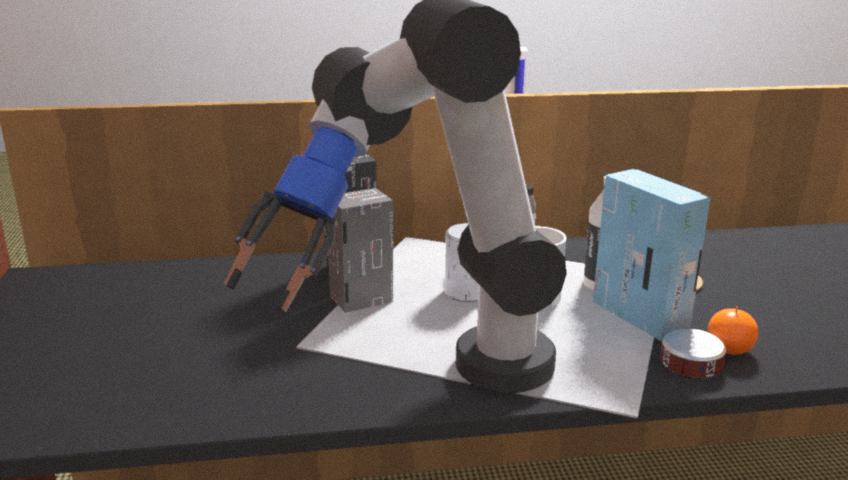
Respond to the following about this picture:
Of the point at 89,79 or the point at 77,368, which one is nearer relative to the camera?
the point at 77,368

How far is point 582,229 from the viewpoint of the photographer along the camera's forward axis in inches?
68.11

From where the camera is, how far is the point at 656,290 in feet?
3.86

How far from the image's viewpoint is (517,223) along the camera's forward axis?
0.99 m

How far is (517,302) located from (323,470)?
103.0cm

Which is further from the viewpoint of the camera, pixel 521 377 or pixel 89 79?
pixel 89 79

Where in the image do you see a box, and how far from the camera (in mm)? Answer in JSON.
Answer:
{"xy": [362, 251], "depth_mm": 1239}

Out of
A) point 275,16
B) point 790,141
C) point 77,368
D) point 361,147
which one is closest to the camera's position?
point 361,147

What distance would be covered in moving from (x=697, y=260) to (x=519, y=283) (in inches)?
12.66

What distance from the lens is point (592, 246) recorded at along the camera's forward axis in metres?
1.32

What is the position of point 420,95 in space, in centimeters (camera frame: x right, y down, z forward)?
(-0.4, -17.1, 95.7)

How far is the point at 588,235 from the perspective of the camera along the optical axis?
1.33m

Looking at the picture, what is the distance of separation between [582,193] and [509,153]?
774 mm

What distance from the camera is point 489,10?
0.86 meters

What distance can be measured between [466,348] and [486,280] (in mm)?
135

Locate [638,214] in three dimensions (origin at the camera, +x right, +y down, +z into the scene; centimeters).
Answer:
(31.3, -3.7, 117.8)

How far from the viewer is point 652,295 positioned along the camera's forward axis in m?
1.19

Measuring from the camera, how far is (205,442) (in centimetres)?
96.7
